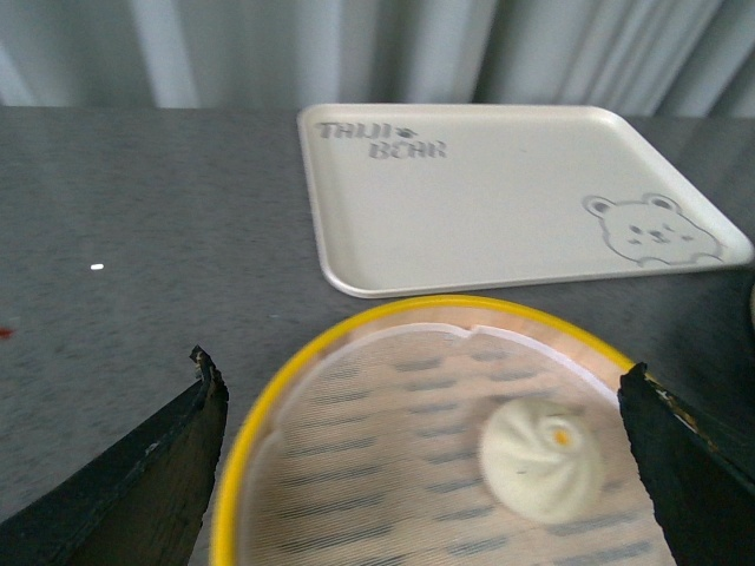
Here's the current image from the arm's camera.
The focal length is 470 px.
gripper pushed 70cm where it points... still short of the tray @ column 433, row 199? No.
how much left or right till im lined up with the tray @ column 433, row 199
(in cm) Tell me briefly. Approximately 4.4cm to the right.
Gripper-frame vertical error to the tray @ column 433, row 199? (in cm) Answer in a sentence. Go 7.8cm down.
